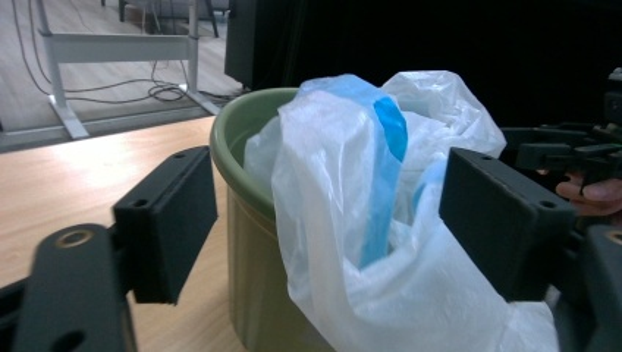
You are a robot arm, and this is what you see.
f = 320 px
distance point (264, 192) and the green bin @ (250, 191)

distance from point (264, 192) to the green bin @ (250, 191) is roughly 0.8 cm

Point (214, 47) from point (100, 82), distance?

Between point (214, 47) and point (100, 82), the distance is 139.9 cm.

